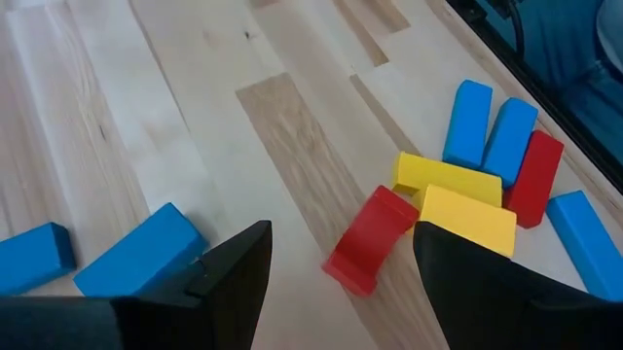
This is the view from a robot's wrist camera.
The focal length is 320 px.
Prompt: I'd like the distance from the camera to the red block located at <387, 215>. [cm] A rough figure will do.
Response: 20 cm

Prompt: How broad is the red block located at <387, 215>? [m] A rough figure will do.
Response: 0.03 m

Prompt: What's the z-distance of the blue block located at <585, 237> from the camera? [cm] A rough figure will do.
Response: 21 cm

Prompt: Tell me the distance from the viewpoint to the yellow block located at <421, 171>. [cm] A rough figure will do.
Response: 22 cm

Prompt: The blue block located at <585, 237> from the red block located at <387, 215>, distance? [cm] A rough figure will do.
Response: 14 cm

